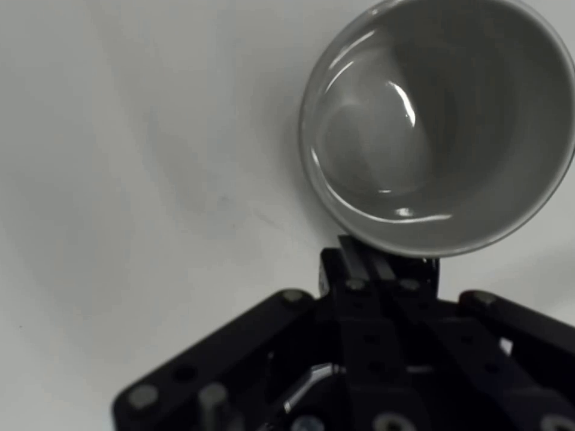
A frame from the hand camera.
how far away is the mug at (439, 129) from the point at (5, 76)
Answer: About 0.231 m, straight-line.
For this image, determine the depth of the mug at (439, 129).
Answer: 0.217 m or so.
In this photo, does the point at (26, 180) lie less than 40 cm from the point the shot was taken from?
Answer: yes
